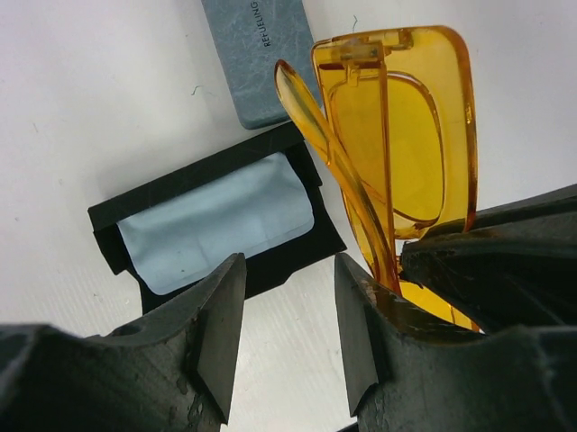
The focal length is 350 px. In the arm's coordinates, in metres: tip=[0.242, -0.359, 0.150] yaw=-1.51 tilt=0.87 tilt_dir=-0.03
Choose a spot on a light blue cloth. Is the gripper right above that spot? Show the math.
Light blue cloth: at (216, 221)
Spot straight below the gripper: (273, 237)
Offset right in the picture ≈ -0.043 m
Offset up in the picture ≈ 0.012 m
Picture right, in the arm's axes = (cos(yaw), sin(yaw)) = (cos(-1.51), sin(-1.51)) = (0.061, -0.998)
Picture up, in the arm's axes = (-sin(yaw), cos(yaw)) = (0.998, 0.061)
Move = offset right × picture right + offset up × picture up = -0.043 × (0.061, -0.998) + 0.012 × (0.998, 0.061) = (0.009, 0.044) m
New position = tip + move = (0.242, -0.359) + (0.009, 0.044) = (0.251, -0.315) m
Length of the move = √(0.009² + 0.044²) = 0.045 m
Lined up (within 0.02 m)? 0.045 ≥ 0.02, so no
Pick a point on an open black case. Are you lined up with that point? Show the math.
Open black case: at (297, 256)
Spot straight below the gripper: (273, 237)
Offset right in the picture ≈ 0.017 m
Offset up in the picture ≈ -0.014 m
Picture right, in the arm's axes = (cos(yaw), sin(yaw)) = (cos(-1.51), sin(-1.51)) = (0.061, -0.998)
Picture up, in the arm's axes = (-sin(yaw), cos(yaw)) = (0.998, 0.061)
Move = offset right × picture right + offset up × picture up = 0.017 × (0.061, -0.998) + (-0.014) × (0.998, 0.061) = (-0.013, -0.018) m
New position = tip + move = (0.242, -0.359) + (-0.013, -0.018) = (0.229, -0.377) m
Length of the move = √((-0.013)² + (-0.018)²) = 0.022 m
Lined up (within 0.02 m)? 0.022 ≥ 0.02, so no
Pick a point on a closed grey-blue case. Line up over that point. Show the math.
Closed grey-blue case: at (257, 54)
Spot straight below the gripper: (273, 237)
Offset right in the picture ≈ -0.011 m
Offset up in the picture ≈ 0.128 m
Picture right, in the arm's axes = (cos(yaw), sin(yaw)) = (cos(-1.51), sin(-1.51)) = (0.061, -0.998)
Picture up, in the arm's axes = (-sin(yaw), cos(yaw)) = (0.998, 0.061)
Move = offset right × picture right + offset up × picture up = -0.011 × (0.061, -0.998) + 0.128 × (0.998, 0.061) = (0.127, 0.019) m
New position = tip + move = (0.242, -0.359) + (0.127, 0.019) = (0.369, -0.340) m
Length of the move = √(0.127² + 0.019²) = 0.128 m
Lined up to begin with (within 0.02 m)? 0.128 ≥ 0.02, so no
